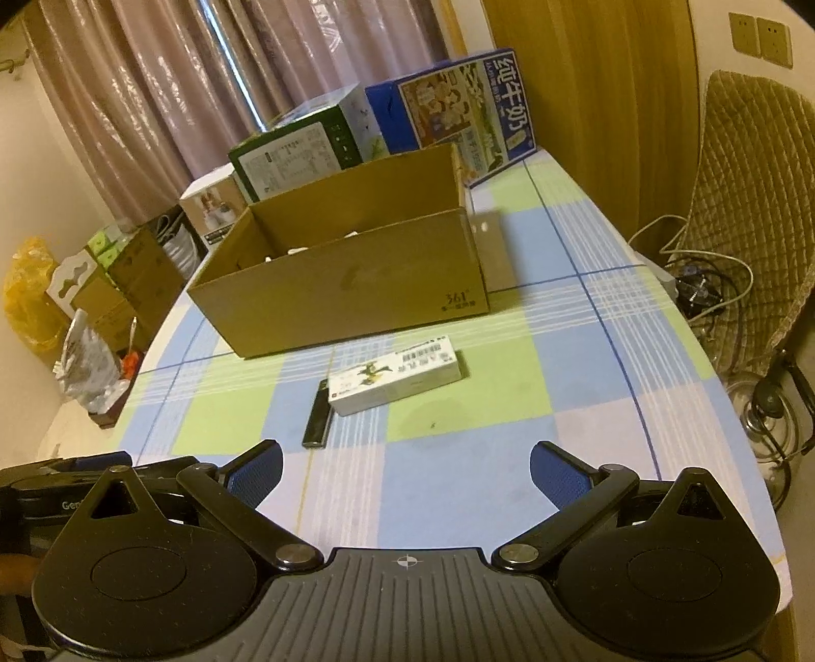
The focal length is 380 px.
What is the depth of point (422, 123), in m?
0.510
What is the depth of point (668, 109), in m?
0.599
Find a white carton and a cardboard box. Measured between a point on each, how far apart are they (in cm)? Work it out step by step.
White carton: pixel (403, 373), depth ≈ 35.4 cm
Cardboard box: pixel (408, 270), depth ≈ 37.2 cm
Offset in the image plane ≈ 10.1 cm
Depth offset = 37.2 − 35.4 = 1.8 cm
Straight-line distance = √(offset in the image plane² + depth offset²) = √(10.1² + 1.8²) = 10.3 cm
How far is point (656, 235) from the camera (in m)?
0.826
